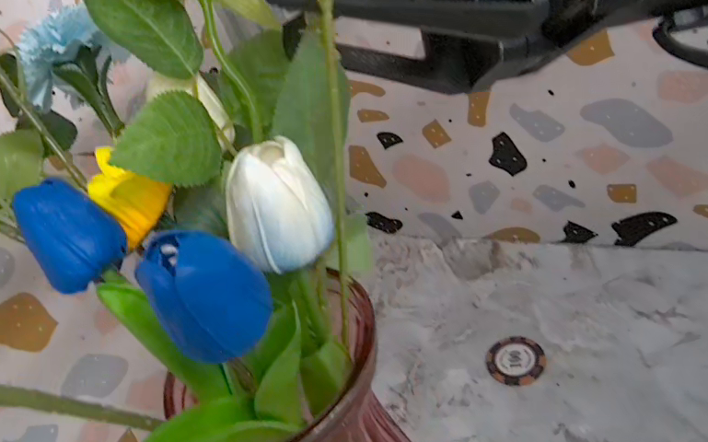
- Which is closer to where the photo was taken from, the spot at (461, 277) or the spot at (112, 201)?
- The spot at (112, 201)
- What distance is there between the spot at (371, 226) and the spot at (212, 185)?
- Around 48 cm
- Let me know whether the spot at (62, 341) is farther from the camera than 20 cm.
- Yes
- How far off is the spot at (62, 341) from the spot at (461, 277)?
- Around 34 cm
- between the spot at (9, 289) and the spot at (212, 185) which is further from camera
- The spot at (9, 289)
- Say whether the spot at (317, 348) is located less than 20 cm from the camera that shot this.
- No
